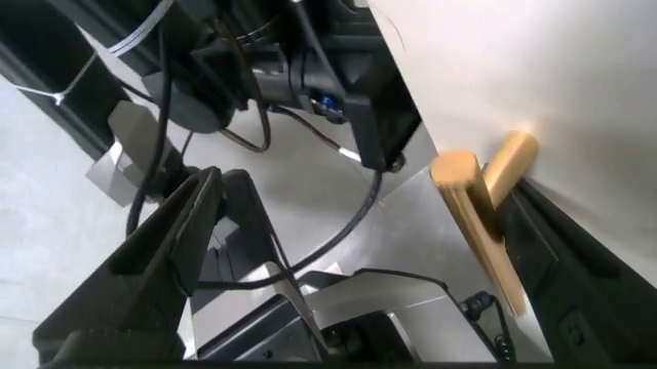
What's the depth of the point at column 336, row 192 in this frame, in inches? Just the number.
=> 33.5
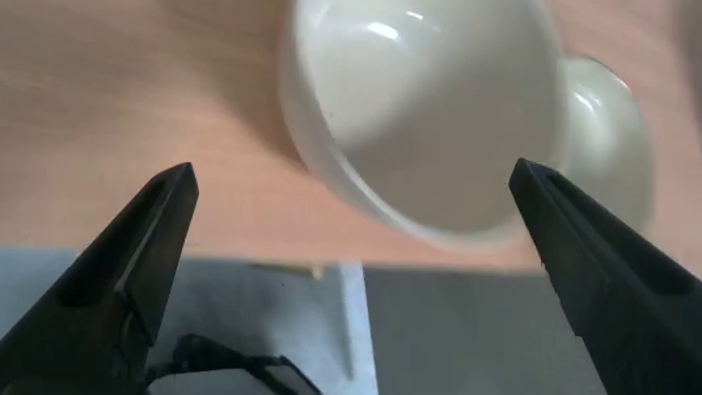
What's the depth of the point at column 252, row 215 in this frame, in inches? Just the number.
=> 7.5
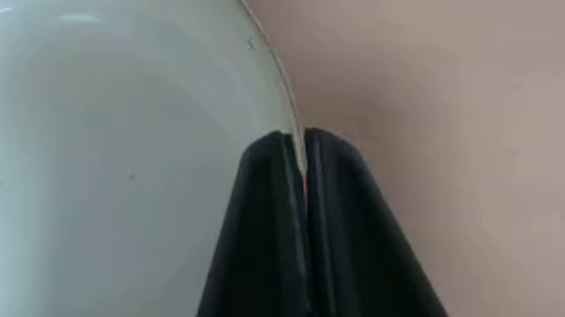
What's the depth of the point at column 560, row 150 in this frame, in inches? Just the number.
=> 8.1
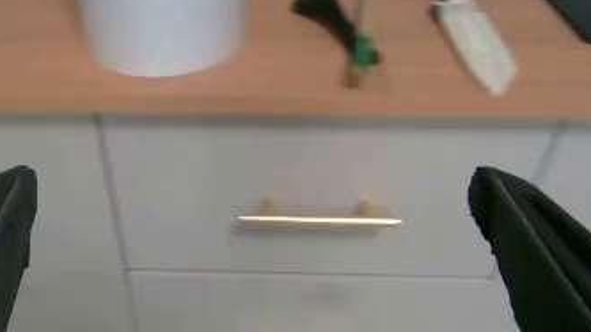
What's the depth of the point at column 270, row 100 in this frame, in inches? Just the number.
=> 18.5
